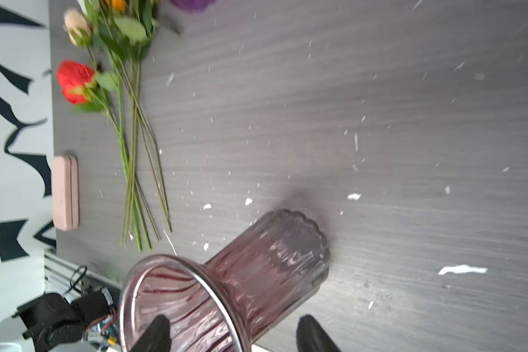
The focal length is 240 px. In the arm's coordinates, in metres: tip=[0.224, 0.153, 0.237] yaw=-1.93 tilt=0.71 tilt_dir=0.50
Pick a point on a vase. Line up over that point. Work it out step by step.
Vase: pixel (222, 300)
Going straight down, the gripper lands at: (347, 230)
Gap right in the image ~ -0.025 m
Gap up in the image ~ -0.006 m
Image right, in the arm's axes = (cos(yaw), sin(yaw)) = (cos(-1.93), sin(-1.93)) = (-0.352, -0.936)
Image up, in the arm's axes = (-sin(yaw), cos(yaw)) = (0.936, -0.352)
Move = gap right * image right + gap up * image up = -0.025 * (-0.352, -0.936) + (-0.006) * (0.936, -0.352) = (0.003, 0.026) m
Target = tip + move = (0.224, 0.153) + (0.003, 0.026) = (0.227, 0.179) m
Distance to move = sqrt(0.003**2 + 0.026**2) = 0.026 m
Lined up to begin with (within 0.02 m)? 0.026 >= 0.02, so no
